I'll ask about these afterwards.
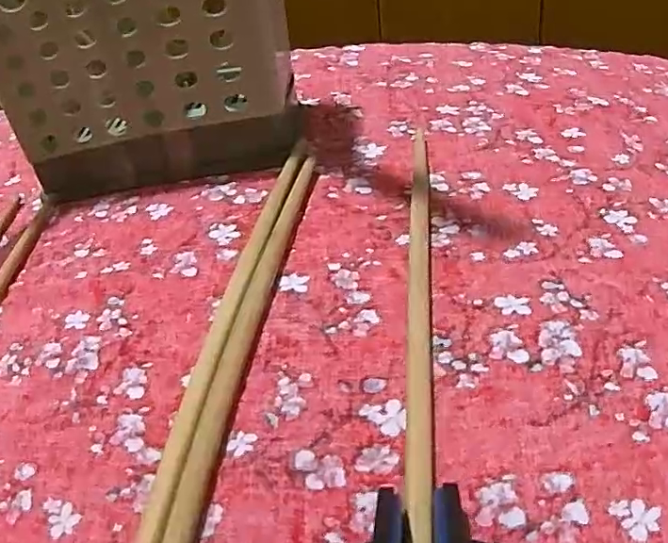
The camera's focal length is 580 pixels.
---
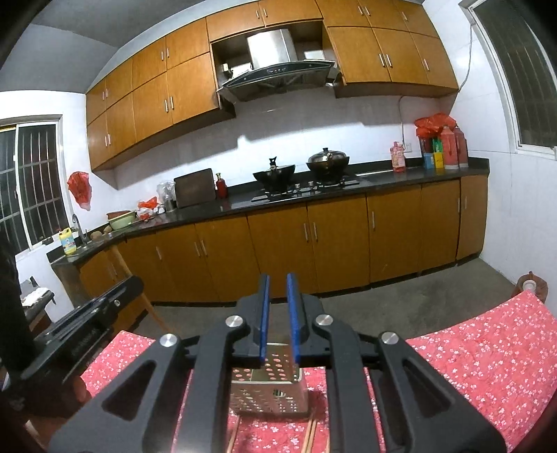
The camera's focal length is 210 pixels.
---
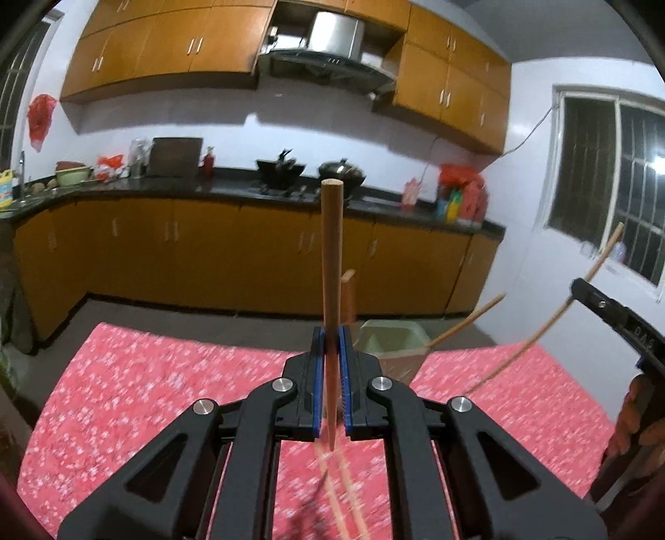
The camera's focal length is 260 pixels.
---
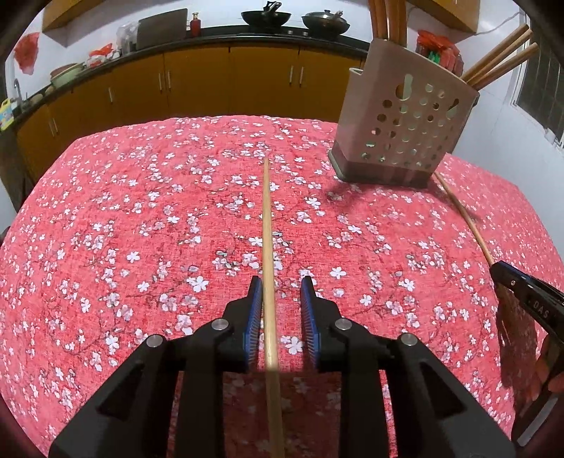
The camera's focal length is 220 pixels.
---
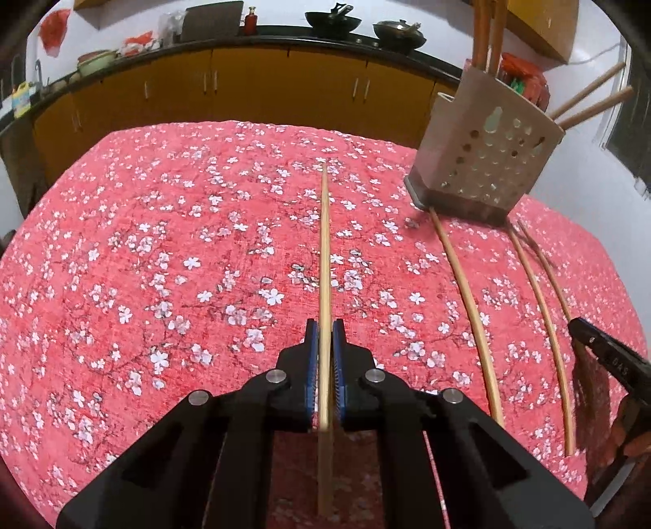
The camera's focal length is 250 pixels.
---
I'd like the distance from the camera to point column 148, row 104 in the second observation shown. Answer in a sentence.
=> It's about 1.353 metres away.
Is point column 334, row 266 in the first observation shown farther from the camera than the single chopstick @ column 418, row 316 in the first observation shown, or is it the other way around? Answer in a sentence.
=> Point column 334, row 266 in the first observation shown is further.
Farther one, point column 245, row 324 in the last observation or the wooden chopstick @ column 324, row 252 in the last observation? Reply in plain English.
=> Farther: the wooden chopstick @ column 324, row 252 in the last observation
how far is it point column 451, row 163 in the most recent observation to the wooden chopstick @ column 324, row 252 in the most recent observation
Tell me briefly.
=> Looks like 0.140 metres.
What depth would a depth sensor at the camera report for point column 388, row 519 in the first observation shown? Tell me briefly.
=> Roughly 0.101 metres.
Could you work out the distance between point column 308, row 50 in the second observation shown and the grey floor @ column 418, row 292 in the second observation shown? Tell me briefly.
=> Estimated: 2.210 metres.
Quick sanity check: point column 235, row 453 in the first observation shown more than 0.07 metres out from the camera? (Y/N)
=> Y
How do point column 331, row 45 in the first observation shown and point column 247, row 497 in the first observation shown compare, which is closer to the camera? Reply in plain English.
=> Looks like point column 247, row 497 in the first observation shown.
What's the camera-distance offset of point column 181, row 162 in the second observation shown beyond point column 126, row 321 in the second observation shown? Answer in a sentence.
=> Point column 181, row 162 in the second observation shown is farther by 0.534 metres.
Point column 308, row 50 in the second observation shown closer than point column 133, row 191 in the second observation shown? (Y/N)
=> Y
